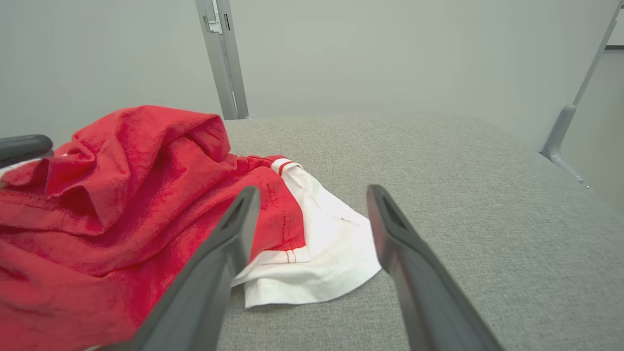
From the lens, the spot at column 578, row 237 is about 24 centimeters away.
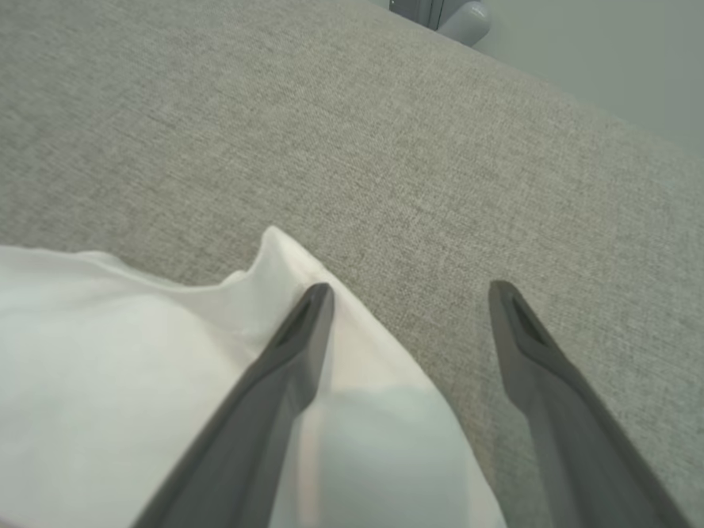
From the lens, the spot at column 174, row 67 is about 14 centimeters away.
